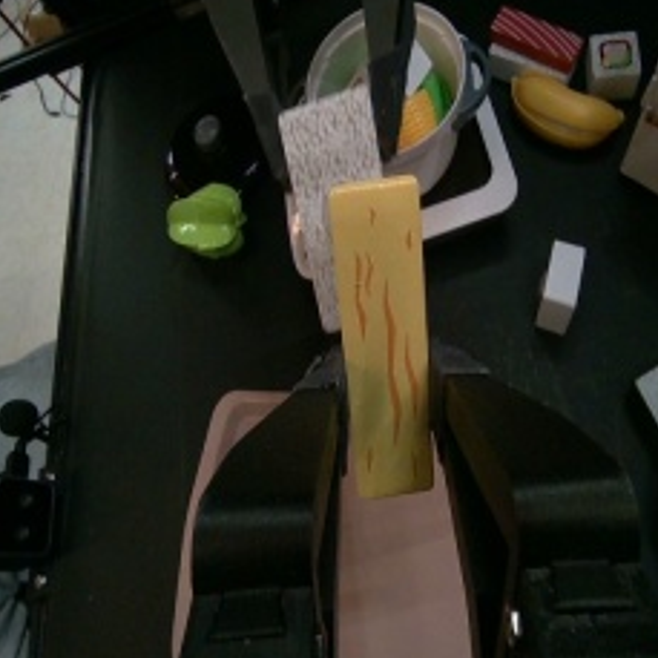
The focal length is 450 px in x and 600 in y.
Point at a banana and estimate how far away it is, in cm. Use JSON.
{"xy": [561, 116], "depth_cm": 37.9}
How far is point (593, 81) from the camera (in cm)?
38.9
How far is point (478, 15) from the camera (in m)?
0.463
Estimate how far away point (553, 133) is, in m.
0.385
